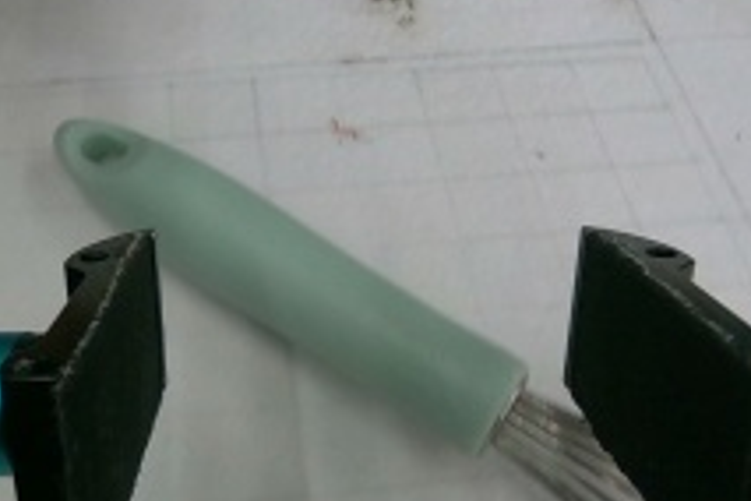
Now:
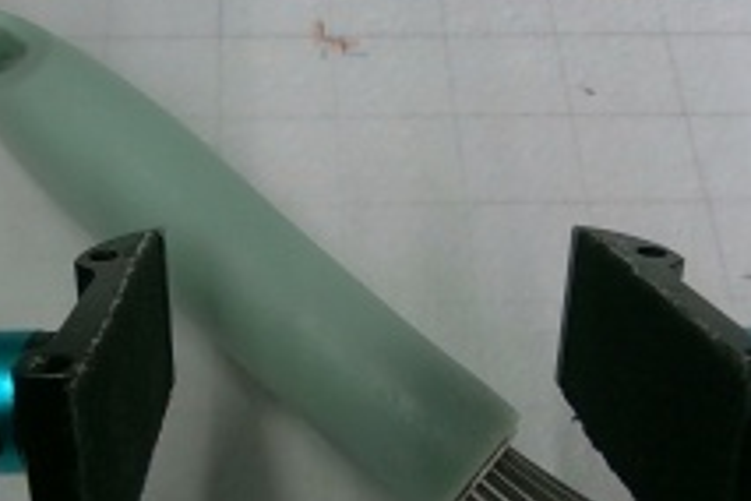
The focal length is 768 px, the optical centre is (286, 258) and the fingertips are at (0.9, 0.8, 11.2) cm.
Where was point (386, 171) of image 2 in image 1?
[399, 221]
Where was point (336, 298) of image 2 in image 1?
[385, 300]
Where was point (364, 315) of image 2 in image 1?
[404, 307]
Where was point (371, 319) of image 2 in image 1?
[409, 308]
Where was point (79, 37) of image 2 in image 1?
[158, 138]
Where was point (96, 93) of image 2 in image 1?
[183, 175]
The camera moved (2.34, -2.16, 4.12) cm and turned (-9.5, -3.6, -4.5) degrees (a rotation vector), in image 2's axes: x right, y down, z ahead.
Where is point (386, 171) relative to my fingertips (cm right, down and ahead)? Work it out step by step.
Match in image 1: (399, 221)
Lens distortion: small
Corrected for the turn = (399, 221) rotated by (9.5, 3.6, 4.5) degrees = (460, 101)
Shift in x = 460 - 386 = 74 px
Pixels from centre = 460 - 286 = 174 px
Depth = (focal length * move right - pixels from centre * move ahead) / shift = (768 * 2.34 - 174 * 4.12) / 74 = (1797.12 - 716.88) / 74 = 1080.24 / 74 = 14.6 cm
Right of the camera = (x - centre x) * depth / focal length = (386 - 286) * 14.6 / 768 = 1.9 cm
Down from the camera = (y - centre y) * depth / focal length = (171 - 258) * 14.6 / 768 = -1.7 cm
Offset = (right, down, depth) - fingertips = (1.9, -1.7, 14.6) - (0.9, 0.8, 11.2) = (1.0, -2.5, 3.4) cm
Would closing now pinch that exact spot? no
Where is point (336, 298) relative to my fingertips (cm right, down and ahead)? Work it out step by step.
Match in image 1: (385, 300)
Lens distortion: small
Corrected for the turn = (385, 300) rotated by (9.5, 3.6, 4.5) degrees = (436, 182)
Shift in y = 182 - 298 = -116 px
Pixels from centre = 182 - 258 = -76 px
Depth = (focal length * move down - pixels from centre * move ahead) / shift = (768 * (-2.16) - (-76) * 4.12) / (-116) = (-1658.88 - (-313.12)) / (-116) = -1345.76 / (-116) = 11.6 cm
Right of the camera = (x - centre x) * depth / focal length = (336 - 286) * 11.6 / 768 = 0.8 cm
Down from the camera = (y - centre y) * depth / focal length = (298 - 258) * 11.6 / 768 = 0.6 cm
Offset = (right, down, depth) - fingertips = (0.8, 0.6, 11.6) - (0.9, 0.8, 11.2) = (-0.1, -0.2, 0.4) cm
Would closing now pinch that exact spot? yes
